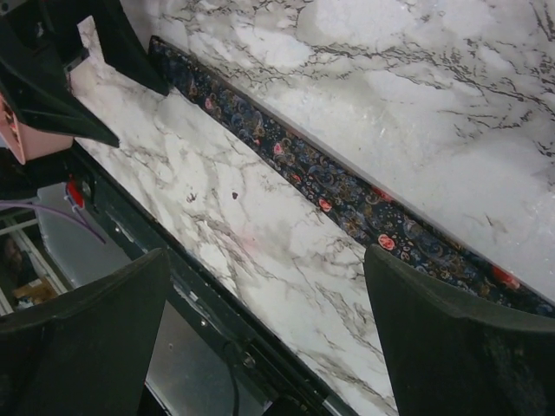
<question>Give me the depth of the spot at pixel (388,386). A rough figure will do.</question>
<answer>12 inches.</answer>
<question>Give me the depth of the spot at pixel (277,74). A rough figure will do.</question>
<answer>10 inches.</answer>
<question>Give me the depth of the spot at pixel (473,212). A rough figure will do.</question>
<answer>8 inches.</answer>
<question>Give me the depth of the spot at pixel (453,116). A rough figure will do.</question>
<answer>8 inches.</answer>
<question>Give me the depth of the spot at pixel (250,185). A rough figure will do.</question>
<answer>13 inches.</answer>
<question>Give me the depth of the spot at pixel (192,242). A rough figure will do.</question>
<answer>18 inches.</answer>
